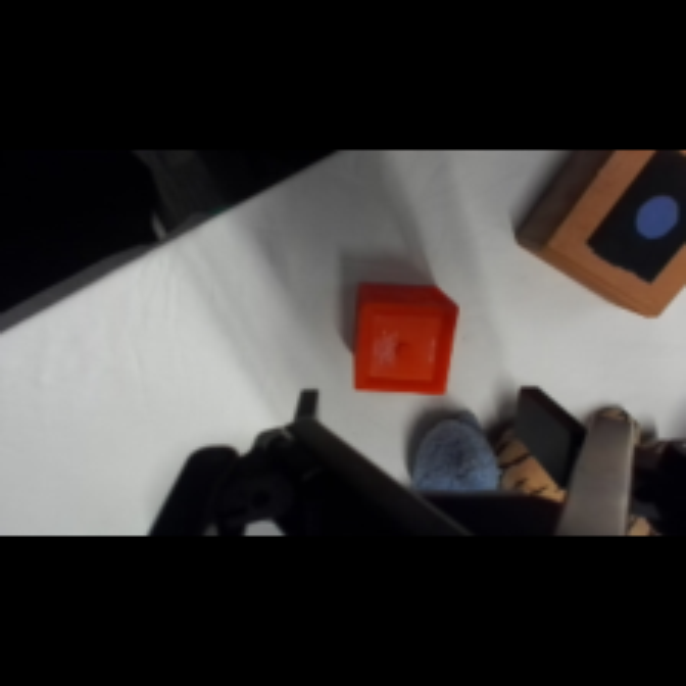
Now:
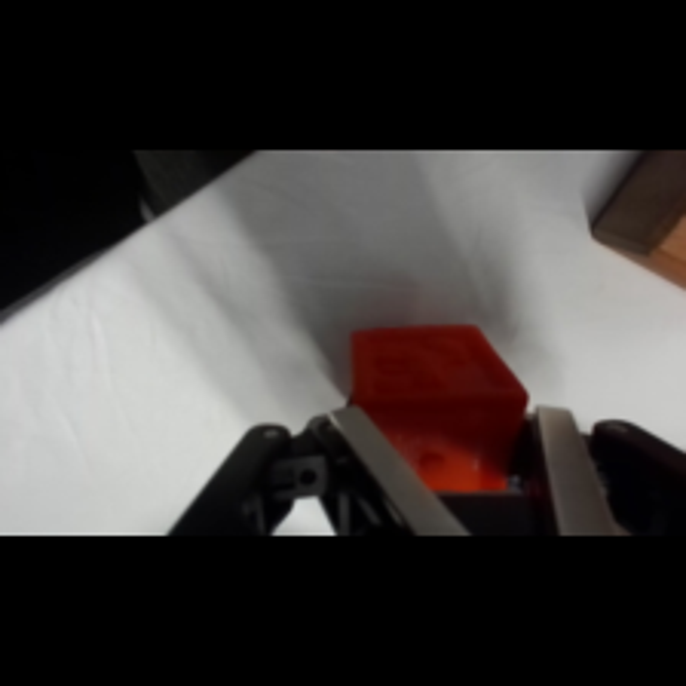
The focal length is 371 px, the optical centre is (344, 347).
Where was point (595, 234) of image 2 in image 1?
[518, 240]
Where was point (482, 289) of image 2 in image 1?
[445, 273]
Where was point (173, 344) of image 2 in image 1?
[226, 300]
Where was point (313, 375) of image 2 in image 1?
[325, 329]
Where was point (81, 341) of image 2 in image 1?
[159, 294]
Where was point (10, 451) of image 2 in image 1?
[85, 380]
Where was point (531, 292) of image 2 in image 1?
[477, 277]
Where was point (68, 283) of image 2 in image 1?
[158, 250]
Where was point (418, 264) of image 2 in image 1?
[402, 253]
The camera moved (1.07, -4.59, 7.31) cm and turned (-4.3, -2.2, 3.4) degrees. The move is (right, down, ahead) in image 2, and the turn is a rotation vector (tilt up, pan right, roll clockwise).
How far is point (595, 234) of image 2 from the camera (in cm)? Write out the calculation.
Same point in image 1: (518, 240)
Lens distortion: small
Corrected for the turn = (518, 240) rotated by (4.3, 2.2, -3.4) degrees = (533, 196)
Shift in x = 533 - 595 = -62 px
Pixels from centre = 533 - 344 = 189 px
Depth = (focal length * move right - pixels from centre * move ahead) / shift = (371 * 1.07 - 189 * 7.31) / (-62) = (396.97 - 1381.59) / (-62) = -984.62 / (-62) = 15.9 cm
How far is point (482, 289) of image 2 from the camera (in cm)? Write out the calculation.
Same point in image 1: (445, 273)
Lens distortion: small
Corrected for the turn = (445, 273) rotated by (4.3, 2.2, -3.4) degrees = (457, 236)
Shift in y = 236 - 289 = -53 px
Pixels from centre = 236 - 347 = -111 px
Depth = (focal length * move down - pixels from centre * move ahead) / shift = (371 * (-4.59) - (-111) * 7.31) / (-53) = (-1702.89 - (-811.41)) / (-53) = -891.48 / (-53) = 16.8 cm
